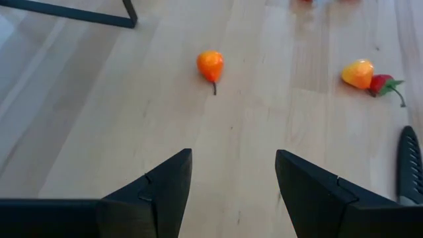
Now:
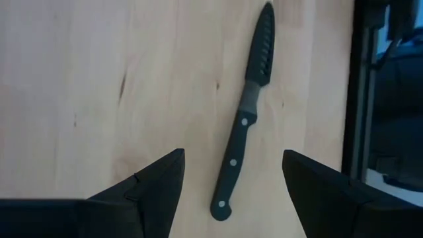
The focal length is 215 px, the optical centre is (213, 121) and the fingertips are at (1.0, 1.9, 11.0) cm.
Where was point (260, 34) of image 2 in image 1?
[404, 148]
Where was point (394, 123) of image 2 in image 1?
out of view
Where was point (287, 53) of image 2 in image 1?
out of view
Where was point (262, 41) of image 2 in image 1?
[408, 154]
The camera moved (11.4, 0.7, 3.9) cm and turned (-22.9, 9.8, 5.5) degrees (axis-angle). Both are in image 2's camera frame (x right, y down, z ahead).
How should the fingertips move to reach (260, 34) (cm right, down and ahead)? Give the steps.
In image 1: (404, 148)
Lens distortion: small
Without the rotation = (404, 148) rotated by (22.9, -9.8, -5.5) degrees = (350, 47)
Shift in x = 350 - 260 = 90 px
Pixels from centre = 350 - 213 = 137 px
Depth = (focal length * move right - pixels from centre * move ahead) / shift = (215 * 11.4 - 137 * 3.9) / 90 = (2451 - 534.3) / 90 = 1916.7 / 90 = 21.3 cm
Right of the camera = (x - centre x) * depth / focal length = (260 - 213) * 21.3 / 215 = 4.7 cm
Down from the camera = (y - centre y) * depth / focal length = (34 - 121) * 21.3 / 215 = -8.6 cm
From the fingertips = (right, down, depth) - fingertips = (4.7, -8.6, 21.3) - (1.0, 1.9, 11.0) = (3.7, -10.5, 10.3) cm
Between the fingers? no
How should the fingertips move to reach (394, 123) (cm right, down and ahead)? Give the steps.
In image 1: out of view, so can't triangulate
Depth by eye ≈ 23.4 cm
Right of the camera ≈ 20.1 cm
Down from the camera ≈ 0.2 cm
From the fingertips = (right, down, depth) - fingertips = (20.1, 0.2, 23.4) - (1.0, 1.9, 11.0) = (19.1, -1.7, 12.4) cm
Between the fingers? no
